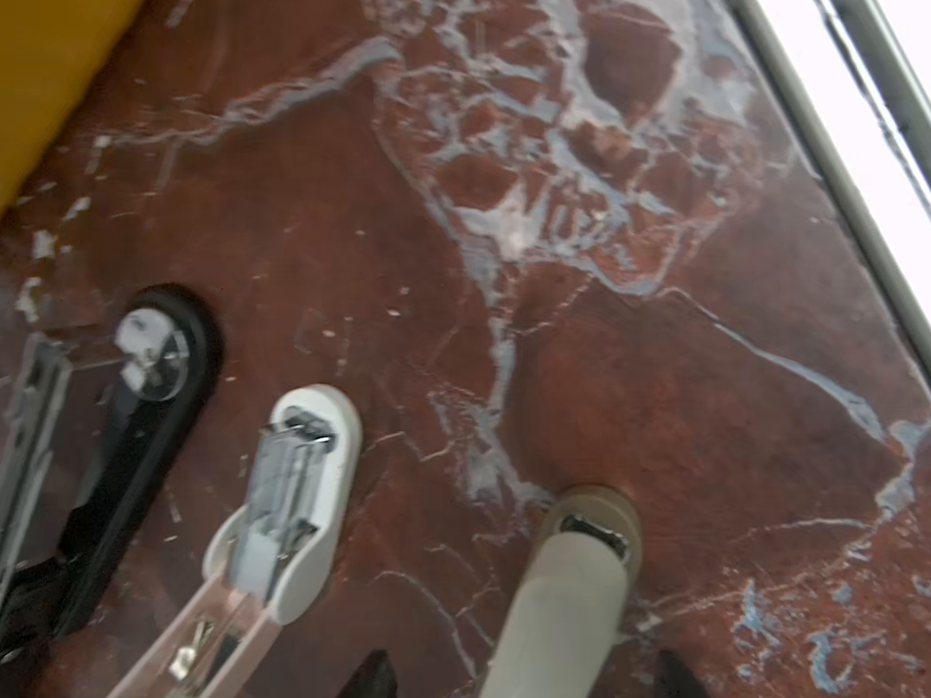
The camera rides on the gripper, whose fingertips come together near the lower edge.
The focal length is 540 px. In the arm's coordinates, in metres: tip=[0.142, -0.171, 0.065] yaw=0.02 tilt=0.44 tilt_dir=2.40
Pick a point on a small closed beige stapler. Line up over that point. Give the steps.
Small closed beige stapler: at (555, 626)
Spot straight below the gripper: (549, 616)
Offset right in the image ≈ 0.001 m
Offset up in the image ≈ -0.002 m
Image right, in the arm's axes = (cos(yaw), sin(yaw)) = (cos(0.02), sin(0.02)) = (1.000, 0.020)
Image up, in the arm's axes = (-sin(yaw), cos(yaw)) = (-0.020, 1.000)
Move = offset right * image right + offset up * image up = 0.001 * (1.000, 0.020) + (-0.002) * (-0.020, 1.000) = (0.001, -0.002) m
Target = tip + move = (0.142, -0.171) + (0.001, -0.002) = (0.143, -0.173) m
Length of the move = sqrt(0.001^2 + (-0.002)^2) = 0.002 m
Lined up before moving (within 0.02 m)? 0.002 < 0.02, so yes
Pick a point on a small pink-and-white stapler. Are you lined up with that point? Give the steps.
Small pink-and-white stapler: at (256, 559)
Spot straight below the gripper: (549, 616)
Offset right in the image ≈ -0.094 m
Offset up in the image ≈ -0.010 m, after correcting for the viewing angle (in raw pixels, the point is above the landing spot)
Image right, in the arm's axes = (cos(yaw), sin(yaw)) = (cos(0.02), sin(0.02)) = (1.000, 0.020)
Image up, in the arm's axes = (-sin(yaw), cos(yaw)) = (-0.020, 1.000)
Move = offset right * image right + offset up * image up = -0.094 * (1.000, 0.020) + (-0.010) * (-0.020, 1.000) = (-0.094, -0.012) m
Target = tip + move = (0.142, -0.171) + (-0.094, -0.012) = (0.048, -0.183) m
Length of the move = sqrt((-0.094)^2 + (-0.012)^2) = 0.095 m
Lined up (within 0.02 m)? 0.095 >= 0.02, so no
